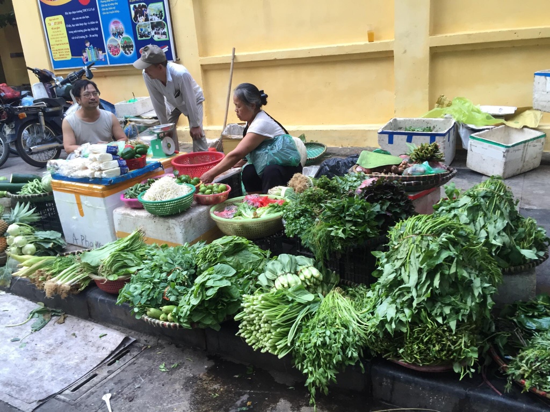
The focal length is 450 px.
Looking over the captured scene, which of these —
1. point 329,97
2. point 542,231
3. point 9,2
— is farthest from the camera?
point 9,2

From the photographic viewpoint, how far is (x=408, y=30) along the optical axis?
645cm

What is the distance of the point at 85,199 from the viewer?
4359 mm

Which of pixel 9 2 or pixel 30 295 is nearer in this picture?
pixel 30 295

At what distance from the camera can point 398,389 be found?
2473 millimetres

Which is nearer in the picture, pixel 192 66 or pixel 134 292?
pixel 134 292

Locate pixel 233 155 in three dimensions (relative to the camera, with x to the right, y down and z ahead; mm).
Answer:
(-392, -480, 4332)

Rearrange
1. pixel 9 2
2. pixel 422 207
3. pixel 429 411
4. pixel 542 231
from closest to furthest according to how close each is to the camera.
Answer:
1. pixel 429 411
2. pixel 542 231
3. pixel 422 207
4. pixel 9 2

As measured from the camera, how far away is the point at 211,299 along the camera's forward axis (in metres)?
2.89

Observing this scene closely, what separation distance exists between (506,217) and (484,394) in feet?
3.57

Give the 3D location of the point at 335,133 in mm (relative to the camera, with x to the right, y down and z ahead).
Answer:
(988, -1190, 7418)

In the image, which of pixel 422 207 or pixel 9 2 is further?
pixel 9 2

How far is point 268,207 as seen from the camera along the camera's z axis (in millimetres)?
3789

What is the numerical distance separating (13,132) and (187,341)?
697 cm

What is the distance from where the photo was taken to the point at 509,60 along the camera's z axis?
20.0 ft

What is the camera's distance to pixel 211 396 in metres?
2.76

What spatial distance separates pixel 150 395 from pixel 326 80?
5785mm

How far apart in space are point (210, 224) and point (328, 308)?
1800 mm

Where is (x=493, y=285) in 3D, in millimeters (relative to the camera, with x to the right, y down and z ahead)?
(1230, 445, 2549)

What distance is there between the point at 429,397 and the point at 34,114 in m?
8.43

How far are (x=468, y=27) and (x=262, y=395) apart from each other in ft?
18.7

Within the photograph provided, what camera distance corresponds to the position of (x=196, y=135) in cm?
612

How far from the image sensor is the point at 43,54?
1023 cm
